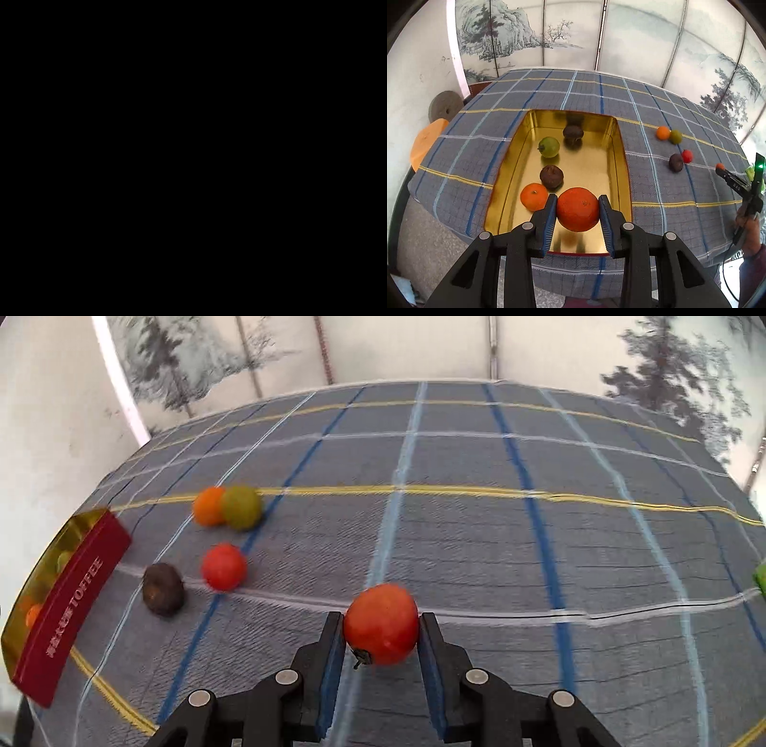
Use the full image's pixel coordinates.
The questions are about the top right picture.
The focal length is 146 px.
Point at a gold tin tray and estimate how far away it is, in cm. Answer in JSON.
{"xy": [620, 151], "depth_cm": 22.7}
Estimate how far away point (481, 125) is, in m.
0.30
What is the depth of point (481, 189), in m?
0.20
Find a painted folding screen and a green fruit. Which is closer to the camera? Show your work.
Painted folding screen: pixel (624, 39), depth ~ 62.6 cm
Green fruit: pixel (549, 146), depth ~ 23.3 cm
Comparison: 23.3 < 62.6
Answer: green fruit
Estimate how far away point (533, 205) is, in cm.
17.6
